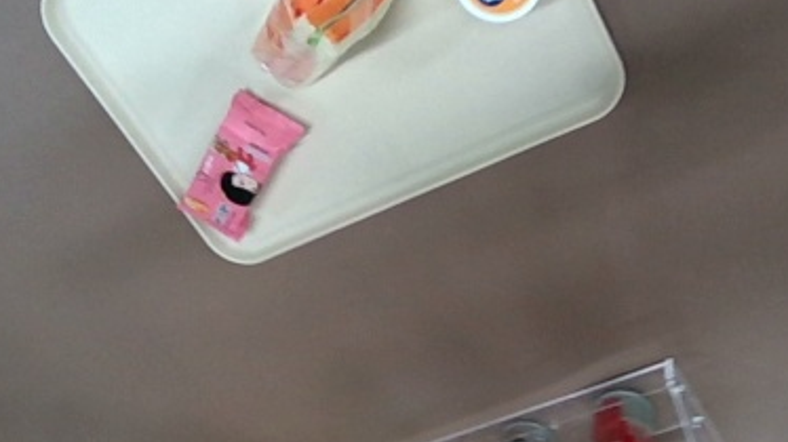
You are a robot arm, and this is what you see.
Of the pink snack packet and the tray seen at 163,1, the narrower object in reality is the pink snack packet.
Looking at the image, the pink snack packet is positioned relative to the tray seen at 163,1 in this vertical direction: down.
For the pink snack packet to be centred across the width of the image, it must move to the right.
